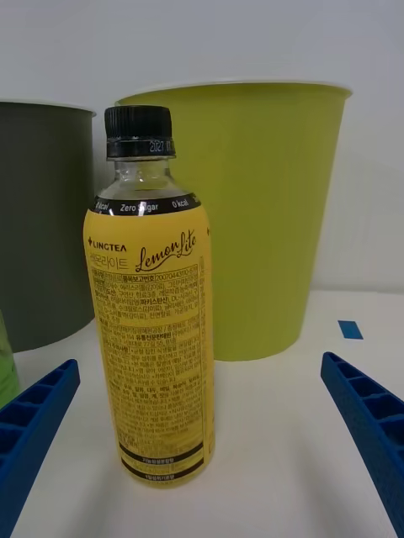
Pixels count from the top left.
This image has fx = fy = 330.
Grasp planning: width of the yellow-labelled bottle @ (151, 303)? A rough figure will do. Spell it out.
Fifty-nine millimetres.
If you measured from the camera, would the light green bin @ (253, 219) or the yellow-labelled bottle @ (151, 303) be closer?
The yellow-labelled bottle.
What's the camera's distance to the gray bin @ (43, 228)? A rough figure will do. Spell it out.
Three hundred one millimetres.
